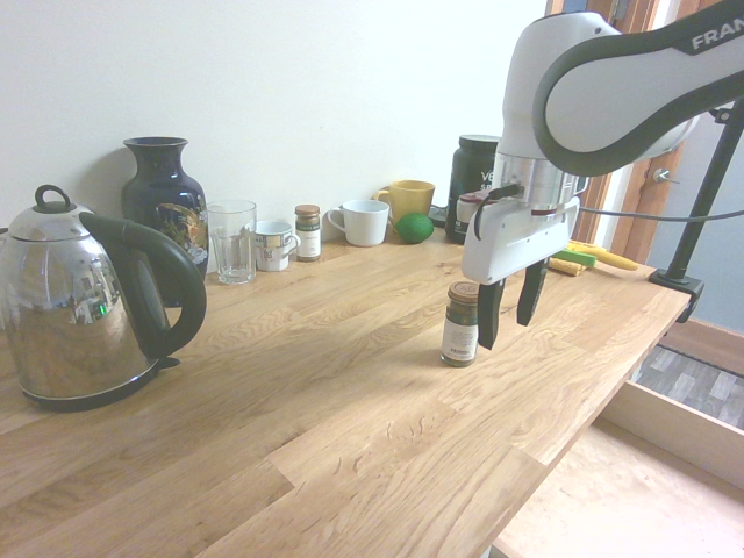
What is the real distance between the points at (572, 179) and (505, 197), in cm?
7.6
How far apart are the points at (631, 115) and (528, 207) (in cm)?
17.0
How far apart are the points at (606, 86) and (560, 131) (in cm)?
4.1
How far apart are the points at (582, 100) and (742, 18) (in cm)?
9.4
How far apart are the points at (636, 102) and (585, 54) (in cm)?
5.4
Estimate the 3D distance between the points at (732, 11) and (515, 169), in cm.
21.3
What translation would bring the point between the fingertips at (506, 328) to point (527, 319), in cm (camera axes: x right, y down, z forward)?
3.4, -1.0, 2.0
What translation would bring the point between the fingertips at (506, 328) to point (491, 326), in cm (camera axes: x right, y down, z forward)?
-3.2, -0.8, -4.7
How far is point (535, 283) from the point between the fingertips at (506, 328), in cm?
6.9
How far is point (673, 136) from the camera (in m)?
0.378
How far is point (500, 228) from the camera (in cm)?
45.4
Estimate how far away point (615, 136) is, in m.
0.328
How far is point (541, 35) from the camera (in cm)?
42.5
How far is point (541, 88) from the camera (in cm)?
36.3
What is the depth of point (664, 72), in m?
0.303
